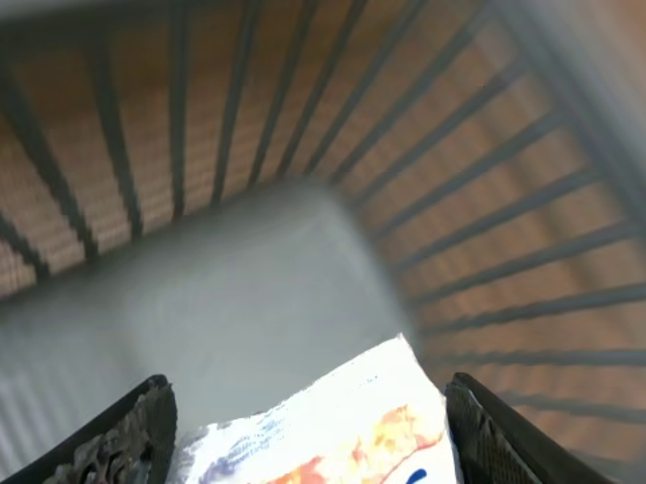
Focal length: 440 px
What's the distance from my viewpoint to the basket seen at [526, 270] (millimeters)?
around 292mm
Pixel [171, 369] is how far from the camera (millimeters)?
around 343mm
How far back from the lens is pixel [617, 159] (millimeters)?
around 220mm
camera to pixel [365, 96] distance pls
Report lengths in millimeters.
around 332mm
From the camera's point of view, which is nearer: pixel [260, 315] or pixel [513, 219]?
pixel [513, 219]
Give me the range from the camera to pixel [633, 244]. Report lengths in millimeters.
around 231mm
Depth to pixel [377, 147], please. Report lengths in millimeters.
around 352mm
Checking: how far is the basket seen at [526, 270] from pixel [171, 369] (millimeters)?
around 273mm
